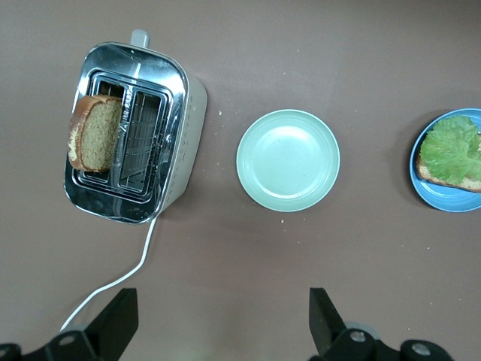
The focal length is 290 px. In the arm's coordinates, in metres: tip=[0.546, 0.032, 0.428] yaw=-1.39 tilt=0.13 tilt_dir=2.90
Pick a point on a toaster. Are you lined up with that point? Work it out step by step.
Toaster: pixel (164, 101)
Going straight down, the gripper lands at: (249, 170)
Error right in the image ≈ -0.108 m
Error up in the image ≈ 0.125 m
Image right, in the arm's axes = (cos(yaw), sin(yaw)) = (cos(-1.39), sin(-1.39)) = (0.180, -0.984)
Image up, in the arm's axes = (-sin(yaw), cos(yaw)) = (0.984, 0.180)
Move = error right * image right + error up * image up = -0.108 * (0.180, -0.984) + 0.125 * (0.984, 0.180) = (0.104, 0.129) m
Target = tip + move = (0.546, 0.032) + (0.104, 0.129) = (0.650, 0.161) m
Distance to move = sqrt(0.104^2 + 0.129^2) = 0.166 m
Lined up (within 0.02 m)? 0.166 >= 0.02, so no
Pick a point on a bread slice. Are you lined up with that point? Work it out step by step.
Bread slice: pixel (95, 118)
Going straight down, the gripper lands at: (249, 170)
Error right in the image ≈ -0.192 m
Error up in the image ≈ 0.103 m
Image right, in the arm's axes = (cos(yaw), sin(yaw)) = (cos(-1.39), sin(-1.39)) = (0.180, -0.984)
Image up, in the arm's axes = (-sin(yaw), cos(yaw)) = (0.984, 0.180)
Move = error right * image right + error up * image up = -0.192 * (0.180, -0.984) + 0.103 * (0.984, 0.180) = (0.067, 0.207) m
Target = tip + move = (0.546, 0.032) + (0.067, 0.207) = (0.613, 0.239) m
Distance to move = sqrt(0.067^2 + 0.207^2) = 0.218 m
Lined up (within 0.02 m)? 0.218 >= 0.02, so no
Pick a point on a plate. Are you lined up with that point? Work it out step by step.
Plate: pixel (288, 152)
Going straight down, the gripper lands at: (249, 170)
Error right in the image ≈ 0.077 m
Error up in the image ≈ 0.035 m
Image right, in the arm's axes = (cos(yaw), sin(yaw)) = (cos(-1.39), sin(-1.39)) = (0.180, -0.984)
Image up, in the arm's axes = (-sin(yaw), cos(yaw)) = (0.984, 0.180)
Move = error right * image right + error up * image up = 0.077 * (0.180, -0.984) + 0.035 * (0.984, 0.180) = (0.048, -0.069) m
Target = tip + move = (0.546, 0.032) + (0.048, -0.069) = (0.594, -0.037) m
Distance to move = sqrt(0.048^2 + (-0.069)^2) = 0.084 m
Lined up (within 0.02 m)? 0.084 >= 0.02, so no
